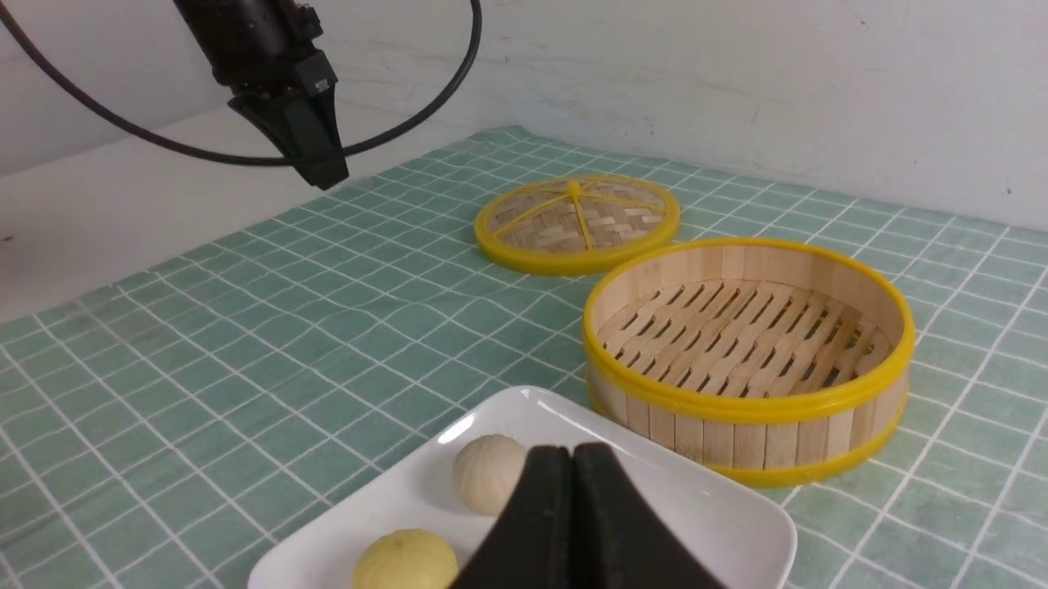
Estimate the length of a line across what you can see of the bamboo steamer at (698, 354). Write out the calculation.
Physical span ~ 21.0 cm
Edges: (584, 340), (908, 380)
Span in the image = sqrt((908 - 584)**2 + (380 - 340)**2) = 326 px
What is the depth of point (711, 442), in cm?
46.9
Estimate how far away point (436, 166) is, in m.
1.09
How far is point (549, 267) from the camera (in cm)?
73.9
